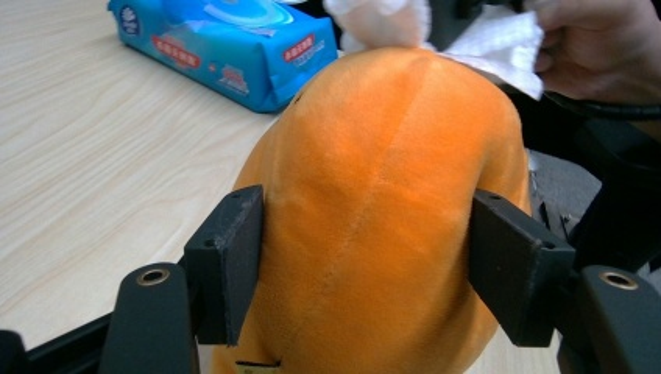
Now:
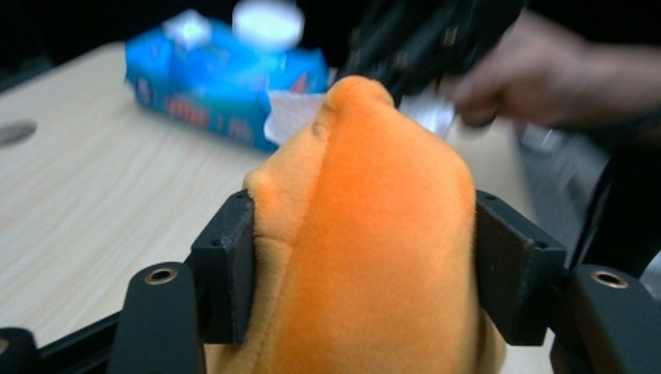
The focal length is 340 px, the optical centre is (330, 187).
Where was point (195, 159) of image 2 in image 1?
[177, 106]
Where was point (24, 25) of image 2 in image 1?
out of view
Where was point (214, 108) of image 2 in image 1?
[207, 52]
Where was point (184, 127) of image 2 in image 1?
[170, 72]
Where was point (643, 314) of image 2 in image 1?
on the gripper
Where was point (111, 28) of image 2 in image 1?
out of view
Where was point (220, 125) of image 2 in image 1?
[211, 73]
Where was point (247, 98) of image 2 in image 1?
[246, 45]
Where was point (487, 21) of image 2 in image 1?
out of view
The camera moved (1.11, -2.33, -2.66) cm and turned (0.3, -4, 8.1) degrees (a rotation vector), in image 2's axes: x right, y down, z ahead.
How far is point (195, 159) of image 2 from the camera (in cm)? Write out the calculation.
Match in image 1: (177, 106)
Lens distortion: small
Corrected for the turn = (177, 106) rotated by (-0.3, 4, -8.1) degrees = (195, 130)
Disparity in y = 130 - 159 = -29 px
Pixels from centre = 130 - 187 = -57 px
Depth = (focal length × move down - pixels from centre × move ahead) / disparity = (340 × (-2.33) - (-57) × (-2.66)) / (-29) = (-792.2 - 151.62) / (-29) = -943.82 / (-29) = 32.5 cm
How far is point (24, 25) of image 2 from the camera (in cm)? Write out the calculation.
Match in image 1: out of view, so can't triangulate
Estimated depth ≈ 119.3 cm
